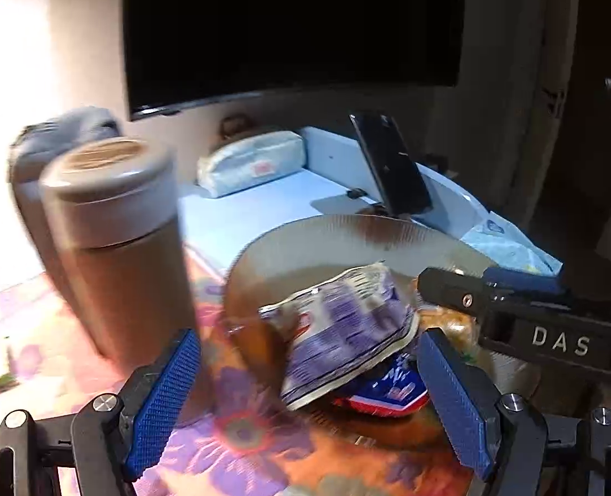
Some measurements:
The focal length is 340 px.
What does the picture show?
A gripper reaches toward a bowl of packaged items on a flowered tablecloth, with a lidded bottle standing to the left.
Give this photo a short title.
Gripper over a bowl of packets
distance camera the grey lidded canister at (119, 239)
(Unit: inches)
5.0 inches
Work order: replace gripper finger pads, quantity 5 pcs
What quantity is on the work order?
5 pcs
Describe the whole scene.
A translucent brownish bowl holding several wrapped packets sits on a colorful floral tablecloth, with a lidded bottle to its left. Behind it are a light blue surface with a pale pouch and a propped-up phone, and a large dark screen on the wall. Black gripper fingers with blue pads frame the bottom of the view.
the depth at the flowered tablecloth at (258, 471), in inches?
8.0 inches
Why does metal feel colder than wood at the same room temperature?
Metal conducts heat away from your skin faster than wood does.
